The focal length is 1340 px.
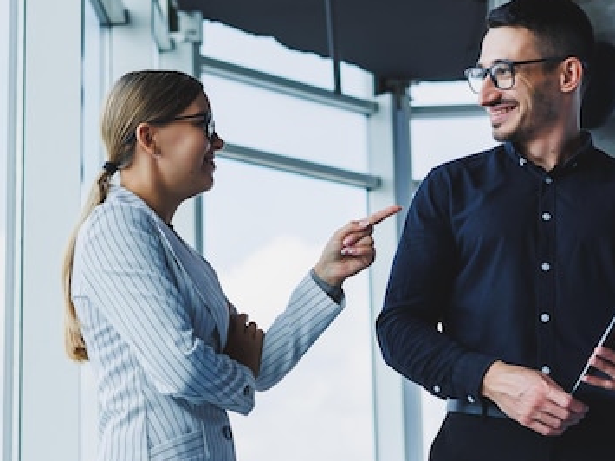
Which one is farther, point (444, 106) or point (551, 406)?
point (444, 106)

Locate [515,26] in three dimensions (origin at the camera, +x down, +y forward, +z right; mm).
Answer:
(-375, 2498, 383)

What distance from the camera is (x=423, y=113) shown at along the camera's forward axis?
911 cm

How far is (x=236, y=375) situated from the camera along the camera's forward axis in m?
1.92

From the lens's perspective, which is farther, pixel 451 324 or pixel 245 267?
pixel 245 267

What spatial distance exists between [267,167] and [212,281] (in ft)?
20.2

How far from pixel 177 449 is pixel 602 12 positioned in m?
4.98

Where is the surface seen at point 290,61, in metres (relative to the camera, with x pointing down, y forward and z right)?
(-1.07, 8.53, -0.11)

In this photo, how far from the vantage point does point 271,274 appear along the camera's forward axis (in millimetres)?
7986

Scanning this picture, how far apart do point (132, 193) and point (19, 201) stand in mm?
2284

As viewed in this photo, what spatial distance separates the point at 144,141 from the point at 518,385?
70 cm

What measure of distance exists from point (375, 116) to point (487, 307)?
6817mm

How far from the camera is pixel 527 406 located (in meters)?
2.06

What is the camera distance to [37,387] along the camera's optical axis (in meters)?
4.27

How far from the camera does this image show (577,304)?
2255 mm

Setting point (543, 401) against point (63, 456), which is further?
point (63, 456)

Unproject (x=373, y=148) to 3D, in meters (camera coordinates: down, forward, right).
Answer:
(-0.55, 8.96, 0.44)

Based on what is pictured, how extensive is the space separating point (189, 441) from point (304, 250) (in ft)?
20.9

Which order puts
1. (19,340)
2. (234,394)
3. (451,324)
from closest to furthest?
(234,394)
(451,324)
(19,340)

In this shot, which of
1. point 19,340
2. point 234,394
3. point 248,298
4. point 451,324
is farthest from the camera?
point 248,298

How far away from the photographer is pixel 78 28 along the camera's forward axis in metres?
4.52

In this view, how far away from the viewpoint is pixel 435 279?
2324 mm

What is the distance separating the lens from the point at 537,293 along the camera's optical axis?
2.26m
